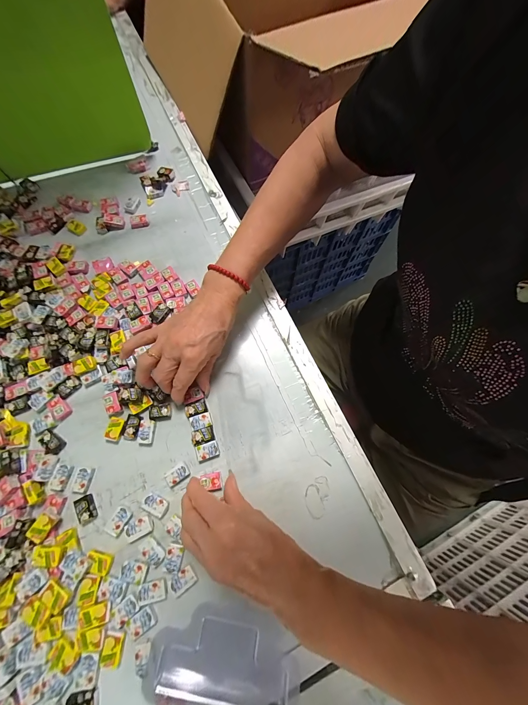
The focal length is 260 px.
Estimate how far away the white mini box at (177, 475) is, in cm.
29.7
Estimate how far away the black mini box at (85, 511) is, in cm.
28.4
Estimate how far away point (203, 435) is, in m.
0.31
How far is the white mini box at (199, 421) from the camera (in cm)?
31.7
